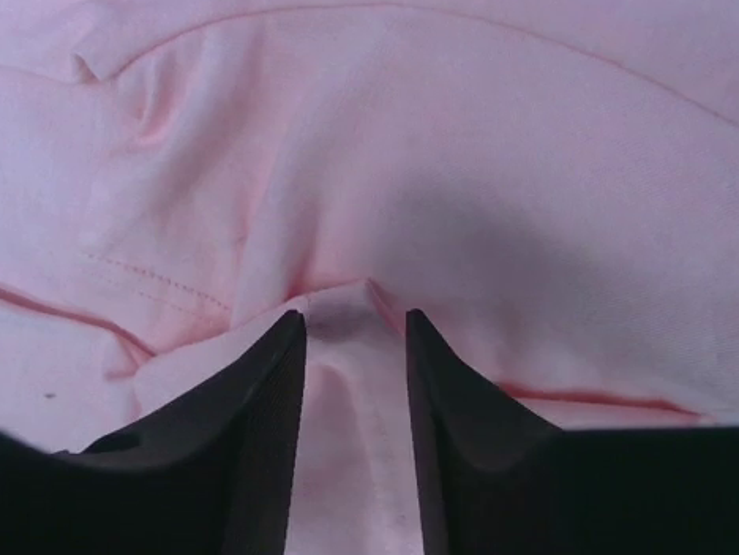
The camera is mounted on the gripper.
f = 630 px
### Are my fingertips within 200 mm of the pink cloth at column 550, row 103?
yes

